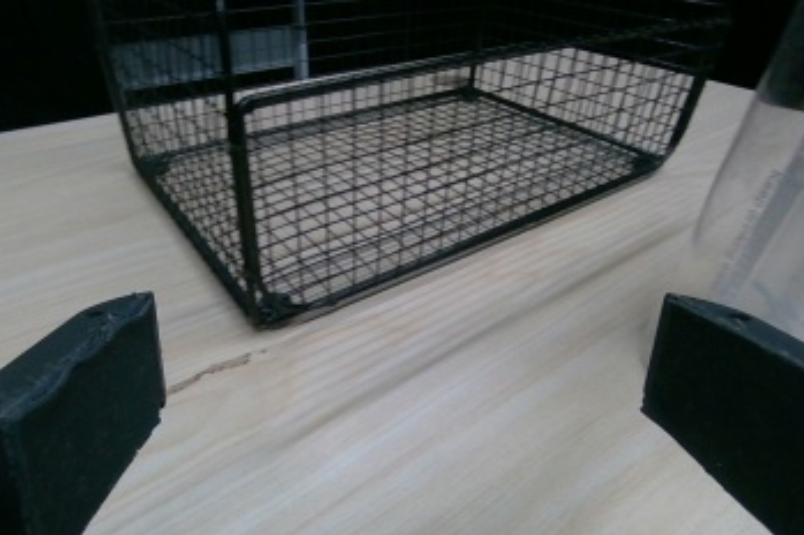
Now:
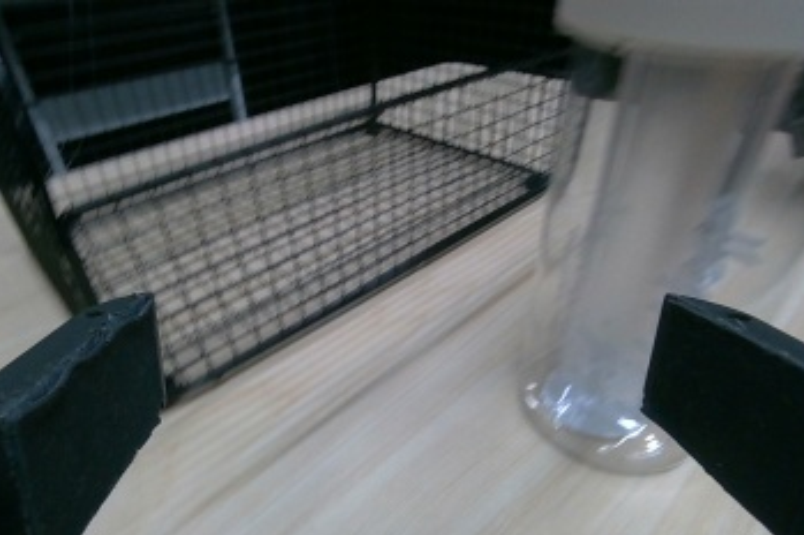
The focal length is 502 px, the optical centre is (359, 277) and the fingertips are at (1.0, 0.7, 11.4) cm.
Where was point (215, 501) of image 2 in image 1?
[337, 416]
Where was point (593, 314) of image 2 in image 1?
[773, 269]
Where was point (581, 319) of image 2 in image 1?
[757, 273]
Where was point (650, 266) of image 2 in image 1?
out of view
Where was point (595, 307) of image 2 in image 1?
[778, 261]
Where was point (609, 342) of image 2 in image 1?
[786, 300]
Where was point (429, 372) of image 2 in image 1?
[547, 326]
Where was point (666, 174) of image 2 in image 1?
out of view
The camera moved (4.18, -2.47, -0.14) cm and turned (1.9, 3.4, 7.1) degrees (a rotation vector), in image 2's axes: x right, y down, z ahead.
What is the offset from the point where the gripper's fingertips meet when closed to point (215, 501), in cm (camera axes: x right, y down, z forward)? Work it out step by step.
In image 1: (337, 416)
Lens distortion: small
Without the rotation = (337, 416) rotated by (-1.9, -3.4, -7.1) degrees = (325, 438)
Disparity in x = 325 − 215 = 110 px
Pixels from centre = 325 − 359 = -34 px
Depth = (focal length × move right − pixels from centre × move ahead) ÷ disparity = (502 × 4.18 − (-34) × (-0.14)) ÷ 110 = (2098.36 − 4.76) ÷ 110 = 2093.6 ÷ 110 = 19.0 cm
Right of the camera = (x − centre x) × depth ÷ focal length = (215 − 359) × 19.0 ÷ 502 = -5.5 cm
Down from the camera = (y − centre y) × depth ÷ focal length = (501 − 277) × 19.0 ÷ 502 = 8.5 cm
From the fingertips = (right, down, depth) − fingertips = (-5.5, 8.5, 19.0) − (1.0, 0.7, 11.4) = (-6.5, 7.8, 7.6) cm
Is that point where the fingertips would close? no
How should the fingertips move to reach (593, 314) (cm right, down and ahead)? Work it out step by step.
In image 1: (773, 269)
Lens distortion: small
Without the rotation = (773, 269) rotated by (-1.9, -3.4, -7.1) degrees = (722, 239)
Disparity in x = 722 − 593 = 129 px
Pixels from centre = 722 − 359 = 363 px
Depth = (focal length × move right − pixels from centre × move ahead) ÷ disparity = (502 × 4.18 − 363 × (-0.14)) ÷ 129 = (2098.36 − (-50.82)) ÷ 129 = 2149.18 ÷ 129 = 16.7 cm
Right of the camera = (x − centre x) × depth ÷ focal length = (593 − 359) × 16.7 ÷ 502 = 7.8 cm
Down from the camera = (y − centre y) × depth ÷ focal length = (314 − 277) × 16.7 ÷ 502 = 1.2 cm
From the fingertips = (right, down, depth) − fingertips = (7.8, 1.2, 16.7) − (1.0, 0.7, 11.4) = (6.8, 0.5, 5.3) cm
Is that point where the fingertips would close? no
